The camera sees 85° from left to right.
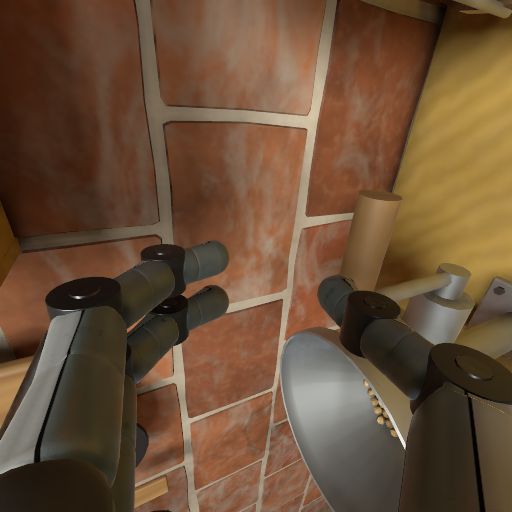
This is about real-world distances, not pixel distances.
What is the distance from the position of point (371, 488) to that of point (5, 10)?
527mm

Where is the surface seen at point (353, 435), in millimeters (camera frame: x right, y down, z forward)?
(102, 188, 289)

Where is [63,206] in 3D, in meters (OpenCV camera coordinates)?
(-0.221, -0.057, 0.316)

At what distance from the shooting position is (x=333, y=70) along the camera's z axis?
1.245 feet

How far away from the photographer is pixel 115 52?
0.904 ft

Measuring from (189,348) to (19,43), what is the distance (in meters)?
0.45

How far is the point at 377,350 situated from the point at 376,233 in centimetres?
10.2

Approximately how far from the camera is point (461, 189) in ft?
1.38

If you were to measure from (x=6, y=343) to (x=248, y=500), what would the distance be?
93.7 centimetres

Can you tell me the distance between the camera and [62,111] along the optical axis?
0.914 ft

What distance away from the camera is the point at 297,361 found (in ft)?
1.01

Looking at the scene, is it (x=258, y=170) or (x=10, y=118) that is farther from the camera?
(x=258, y=170)

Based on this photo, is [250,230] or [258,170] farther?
[250,230]

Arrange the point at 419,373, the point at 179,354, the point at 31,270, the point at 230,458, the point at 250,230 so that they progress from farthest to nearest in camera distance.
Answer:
the point at 230,458, the point at 179,354, the point at 250,230, the point at 31,270, the point at 419,373

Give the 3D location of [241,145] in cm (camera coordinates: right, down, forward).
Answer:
(-2.0, -14.9, 37.1)

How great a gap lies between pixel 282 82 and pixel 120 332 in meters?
0.39

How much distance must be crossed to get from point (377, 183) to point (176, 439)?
673mm

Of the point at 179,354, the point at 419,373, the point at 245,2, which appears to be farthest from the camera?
the point at 179,354

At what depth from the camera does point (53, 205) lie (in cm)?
31.1

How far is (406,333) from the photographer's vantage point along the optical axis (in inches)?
3.38

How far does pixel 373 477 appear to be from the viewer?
0.841ft

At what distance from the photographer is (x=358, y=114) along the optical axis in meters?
0.43

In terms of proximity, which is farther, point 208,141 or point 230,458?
point 230,458
